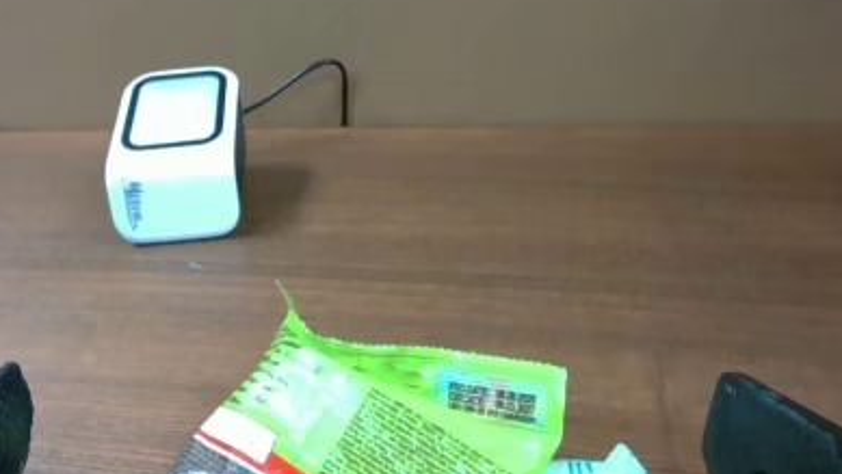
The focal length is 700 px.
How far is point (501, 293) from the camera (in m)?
0.415
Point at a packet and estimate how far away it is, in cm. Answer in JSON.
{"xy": [377, 440], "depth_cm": 24.7}
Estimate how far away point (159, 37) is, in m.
0.640
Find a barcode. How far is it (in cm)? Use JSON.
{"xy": [492, 401], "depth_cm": 24.9}
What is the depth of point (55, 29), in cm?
65.2
